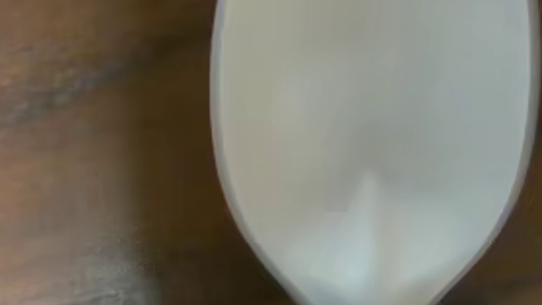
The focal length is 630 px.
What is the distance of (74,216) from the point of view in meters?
0.094

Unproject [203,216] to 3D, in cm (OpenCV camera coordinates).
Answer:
(-0.9, 0.9, 9.2)

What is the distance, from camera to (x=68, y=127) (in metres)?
0.091

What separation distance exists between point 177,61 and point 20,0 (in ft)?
0.072

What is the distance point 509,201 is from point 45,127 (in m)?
0.065

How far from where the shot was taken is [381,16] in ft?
0.263

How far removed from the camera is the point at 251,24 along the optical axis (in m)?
0.083

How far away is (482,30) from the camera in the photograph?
79 millimetres

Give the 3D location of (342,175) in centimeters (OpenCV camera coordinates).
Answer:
(1.0, 0.3, 8.5)

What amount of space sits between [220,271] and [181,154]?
0.018 metres

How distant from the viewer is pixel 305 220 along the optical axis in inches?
3.44

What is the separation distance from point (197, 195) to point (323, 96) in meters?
0.023

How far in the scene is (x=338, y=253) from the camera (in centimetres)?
8.7

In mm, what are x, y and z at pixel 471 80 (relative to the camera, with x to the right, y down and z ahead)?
(26, -9, 81)

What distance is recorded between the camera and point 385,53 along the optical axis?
0.081m

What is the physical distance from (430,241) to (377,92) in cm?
2.2

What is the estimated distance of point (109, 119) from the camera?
0.090 m
